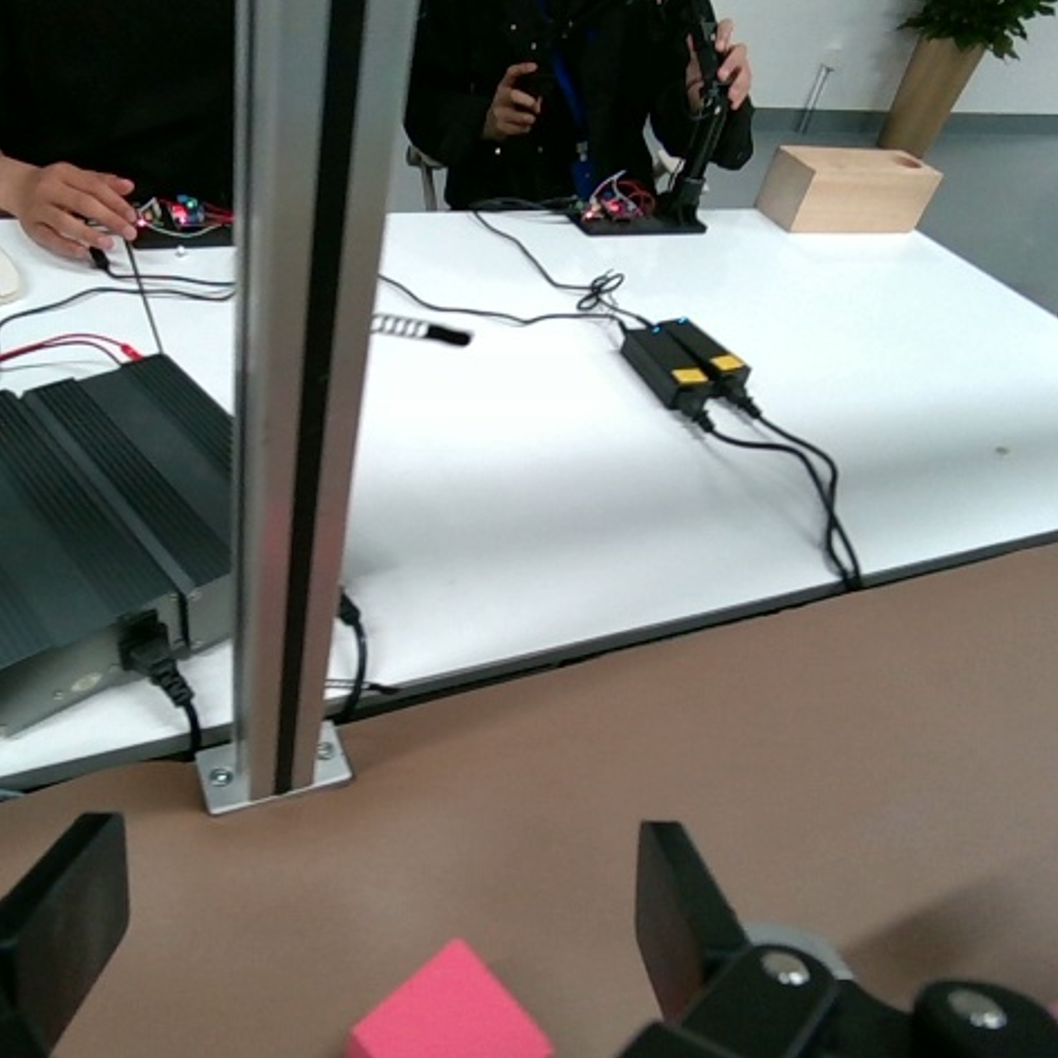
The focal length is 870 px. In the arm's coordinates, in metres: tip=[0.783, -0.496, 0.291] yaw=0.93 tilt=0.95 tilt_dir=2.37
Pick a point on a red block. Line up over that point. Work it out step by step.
Red block: at (451, 1018)
Where the gripper would land: below the image
Offset right in the image ~ 0.054 m
Offset up in the image ~ 0.054 m
Image right, in the arm's axes = (cos(yaw), sin(yaw)) = (cos(0.93), sin(0.93)) = (0.598, 0.802)
Image up, in the arm's axes = (-sin(yaw), cos(yaw)) = (-0.802, 0.598)
Move = offset right * image right + offset up * image up = 0.054 * (0.598, 0.802) + 0.054 * (-0.802, 0.598) = (-0.011, 0.076) m
Target = tip + move = (0.783, -0.496) + (-0.011, 0.076) = (0.772, -0.420) m
Distance to move = sqrt((-0.011)**2 + 0.076**2) = 0.077 m
Lined up before moving (within 0.02 m)? 0.077 >= 0.02, so no
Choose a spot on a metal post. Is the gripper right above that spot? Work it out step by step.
Metal post: at (301, 393)
Where the gripper would land: below the image
Offset right in the image ~ -0.032 m
Offset up in the image ~ 0.175 m
Image right, in the arm's axes = (cos(yaw), sin(yaw)) = (cos(0.93), sin(0.93)) = (0.598, 0.802)
Image up, in the arm's axes = (-sin(yaw), cos(yaw)) = (-0.802, 0.598)
Move = offset right * image right + offset up * image up = -0.032 * (0.598, 0.802) + 0.175 * (-0.802, 0.598) = (-0.159, 0.079) m
Target = tip + move = (0.783, -0.496) + (-0.159, 0.079) = (0.624, -0.417) m
Distance to move = sqrt((-0.159)**2 + 0.079**2) = 0.178 m
Lined up (within 0.02 m)? 0.178 >= 0.02, so no
